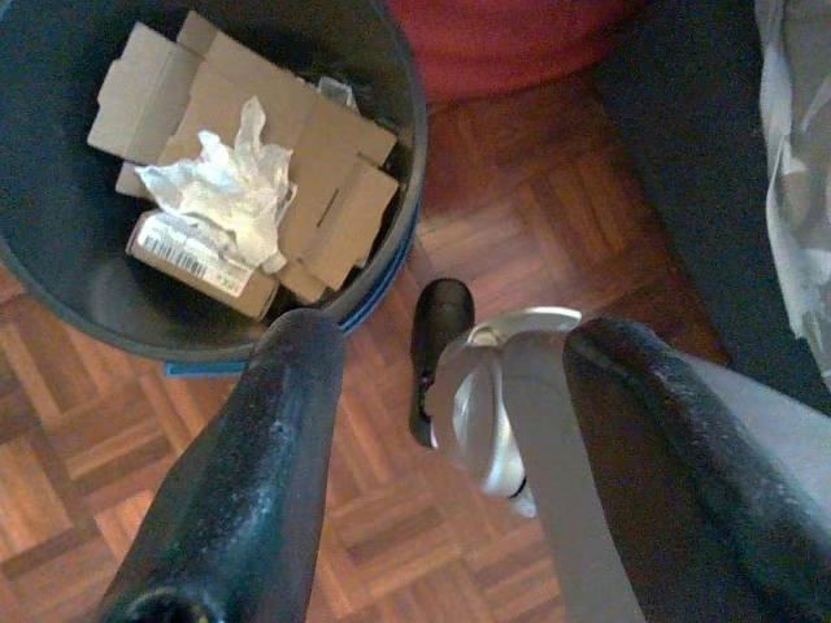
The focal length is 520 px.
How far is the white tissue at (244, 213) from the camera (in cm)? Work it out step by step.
True size ≈ 13.5 cm
Endpoints: (199, 137), (278, 268)
Size in pixels = √((278 - 199)² + (268 - 137)²) = 153 px
Depth = focal length × true size / size in pixels = 520 × 13.5 / 153 = 45.9 cm
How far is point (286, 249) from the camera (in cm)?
47.2
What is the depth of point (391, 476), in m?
0.64
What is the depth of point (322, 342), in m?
0.09
